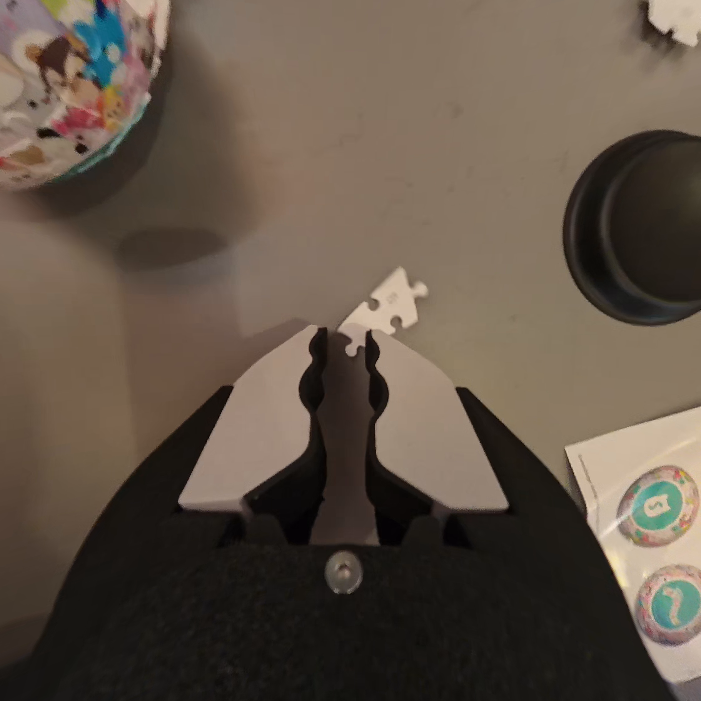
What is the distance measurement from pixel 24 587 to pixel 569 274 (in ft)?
0.99

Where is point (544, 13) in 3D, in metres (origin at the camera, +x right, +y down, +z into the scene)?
(0.088, -0.153, 0.146)

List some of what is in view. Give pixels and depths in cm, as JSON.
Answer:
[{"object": "black round stand", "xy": [649, 227], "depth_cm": 14.0}]

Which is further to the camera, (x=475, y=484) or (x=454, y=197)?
(x=454, y=197)

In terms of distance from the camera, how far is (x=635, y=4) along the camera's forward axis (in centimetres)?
14.8

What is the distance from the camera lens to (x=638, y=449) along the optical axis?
157 millimetres

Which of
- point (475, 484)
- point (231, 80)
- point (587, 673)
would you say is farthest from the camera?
point (231, 80)

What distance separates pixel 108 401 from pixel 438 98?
206 mm

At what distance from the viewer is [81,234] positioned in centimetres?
13.8

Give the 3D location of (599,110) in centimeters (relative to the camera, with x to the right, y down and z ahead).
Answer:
(11.6, -11.3, 15.0)

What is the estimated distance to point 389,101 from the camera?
0.14 m

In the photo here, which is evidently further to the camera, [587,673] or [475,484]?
[475,484]

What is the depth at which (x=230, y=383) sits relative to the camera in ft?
0.48

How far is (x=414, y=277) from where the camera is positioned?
14.9 cm

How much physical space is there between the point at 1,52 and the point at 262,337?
10.3cm

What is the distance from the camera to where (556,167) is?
150mm

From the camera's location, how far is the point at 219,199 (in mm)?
141

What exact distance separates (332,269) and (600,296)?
12.9cm
